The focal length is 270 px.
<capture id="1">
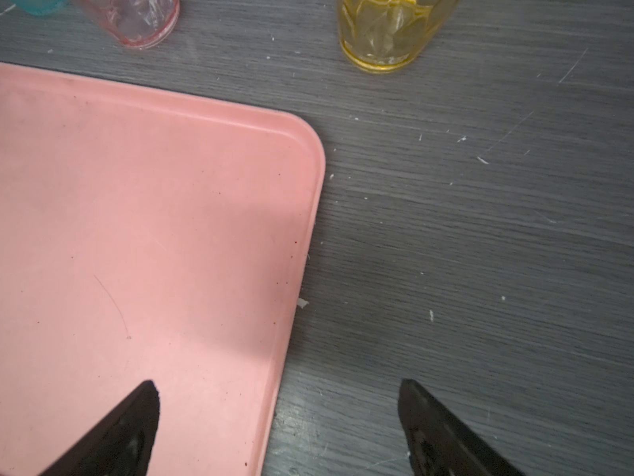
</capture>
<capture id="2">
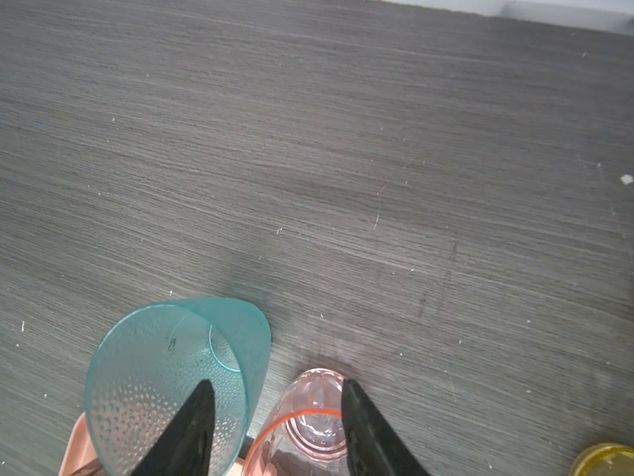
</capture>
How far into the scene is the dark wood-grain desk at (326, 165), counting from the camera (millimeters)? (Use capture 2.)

236

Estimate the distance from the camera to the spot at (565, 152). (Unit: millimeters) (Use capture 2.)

235

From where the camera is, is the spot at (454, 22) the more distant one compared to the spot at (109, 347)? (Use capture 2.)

Yes

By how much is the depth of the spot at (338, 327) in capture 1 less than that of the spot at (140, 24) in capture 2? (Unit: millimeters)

87

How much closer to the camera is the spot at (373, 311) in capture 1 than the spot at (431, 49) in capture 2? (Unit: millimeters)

77

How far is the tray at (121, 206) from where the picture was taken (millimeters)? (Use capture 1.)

173

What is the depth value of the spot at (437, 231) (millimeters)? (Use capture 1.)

176

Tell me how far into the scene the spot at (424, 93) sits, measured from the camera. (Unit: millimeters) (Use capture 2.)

242

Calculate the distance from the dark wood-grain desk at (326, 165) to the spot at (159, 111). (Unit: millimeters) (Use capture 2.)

173

